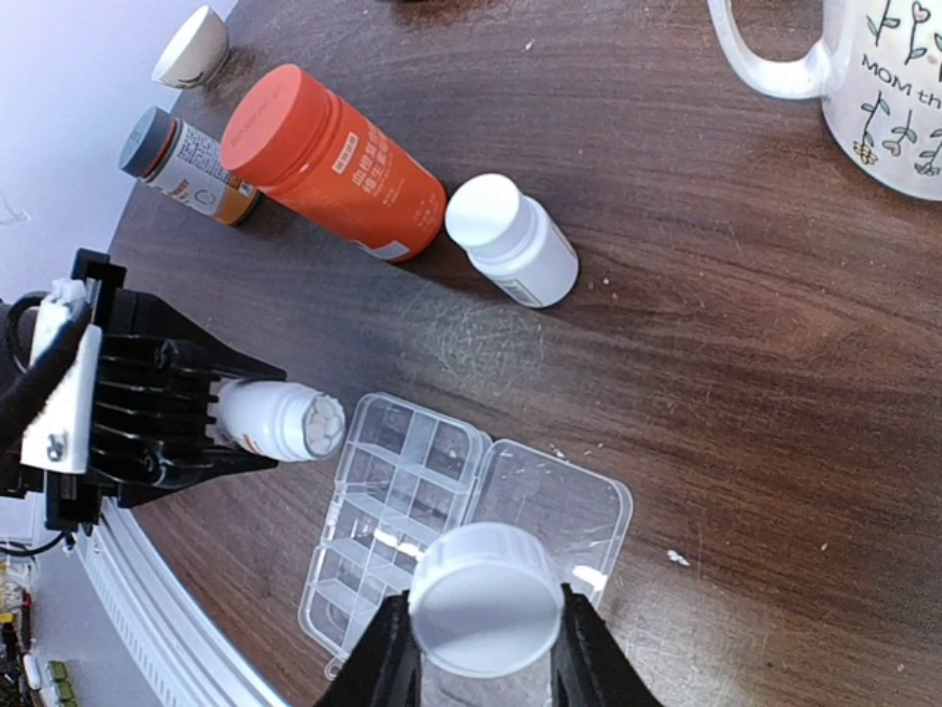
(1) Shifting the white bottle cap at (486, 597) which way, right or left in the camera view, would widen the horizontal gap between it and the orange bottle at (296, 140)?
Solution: right
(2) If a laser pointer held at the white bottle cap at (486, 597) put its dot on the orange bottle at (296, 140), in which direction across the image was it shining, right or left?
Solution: left
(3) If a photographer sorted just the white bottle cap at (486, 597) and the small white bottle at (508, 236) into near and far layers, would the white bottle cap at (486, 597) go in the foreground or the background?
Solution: the foreground
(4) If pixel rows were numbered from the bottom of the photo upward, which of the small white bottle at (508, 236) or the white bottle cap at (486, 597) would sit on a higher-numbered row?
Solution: the small white bottle
